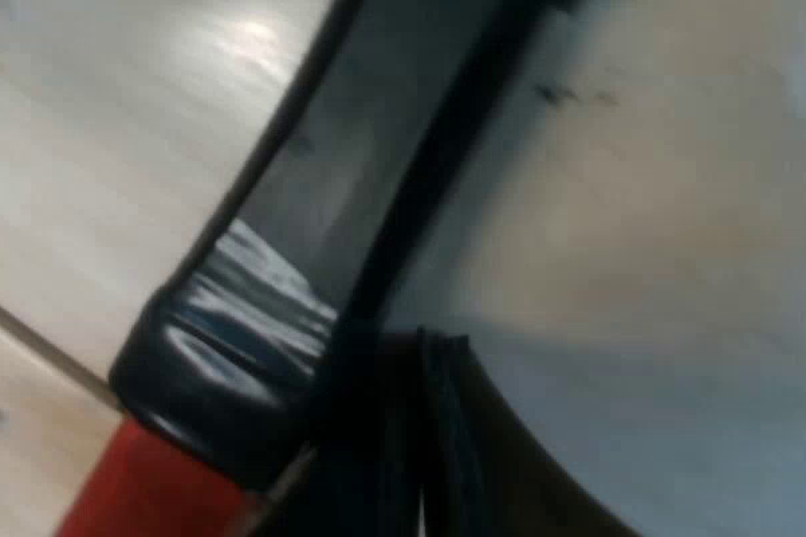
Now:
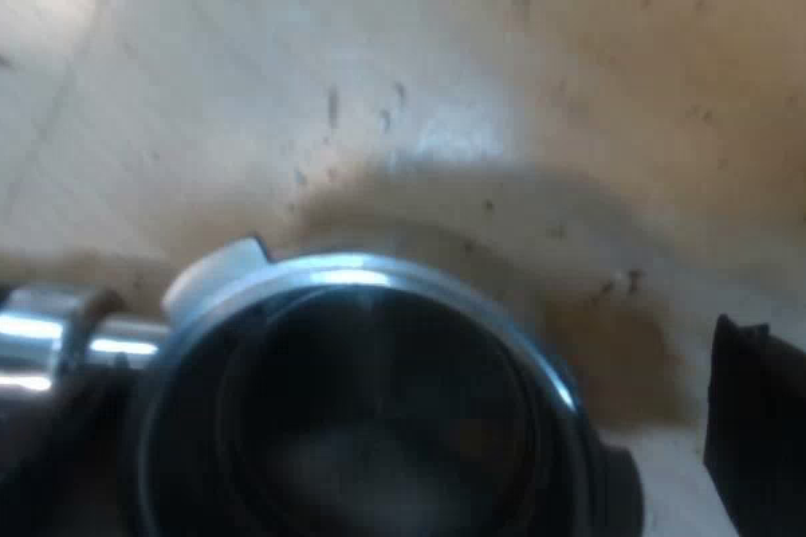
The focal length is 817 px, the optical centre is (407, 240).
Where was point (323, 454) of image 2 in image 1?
out of view
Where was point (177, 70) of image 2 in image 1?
out of view
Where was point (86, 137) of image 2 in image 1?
out of view
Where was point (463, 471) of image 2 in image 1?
out of view
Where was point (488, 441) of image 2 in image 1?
out of view
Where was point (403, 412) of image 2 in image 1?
out of view
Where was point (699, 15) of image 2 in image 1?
out of view
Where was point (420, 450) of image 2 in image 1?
out of view
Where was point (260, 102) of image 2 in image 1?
out of view
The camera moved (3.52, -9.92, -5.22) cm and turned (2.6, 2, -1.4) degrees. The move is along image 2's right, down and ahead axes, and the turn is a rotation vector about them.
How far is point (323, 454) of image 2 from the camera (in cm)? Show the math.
In image 1: out of view, so can't triangulate
Depth ~ 12.5 cm
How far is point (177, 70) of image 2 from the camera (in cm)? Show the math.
In image 1: out of view, so can't triangulate
Depth ~ 13.2 cm
